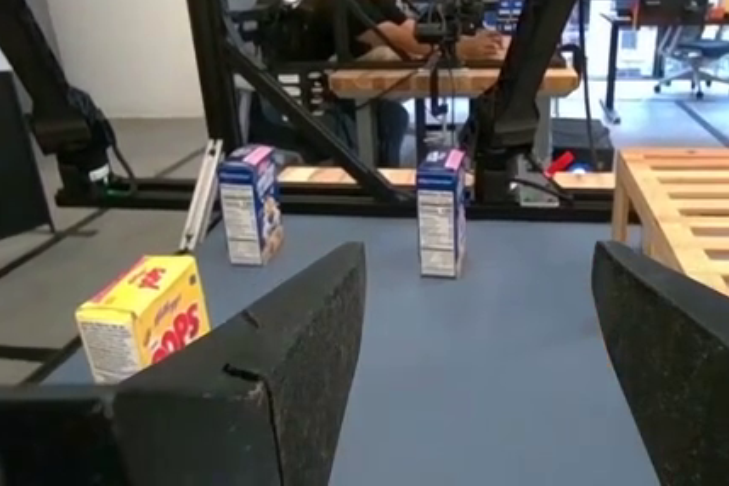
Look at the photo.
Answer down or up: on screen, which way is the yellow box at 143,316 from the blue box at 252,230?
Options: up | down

down

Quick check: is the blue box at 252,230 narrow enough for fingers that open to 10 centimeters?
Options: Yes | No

Yes

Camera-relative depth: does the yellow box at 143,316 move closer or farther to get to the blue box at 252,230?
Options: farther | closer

farther

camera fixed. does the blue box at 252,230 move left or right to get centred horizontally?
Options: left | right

right

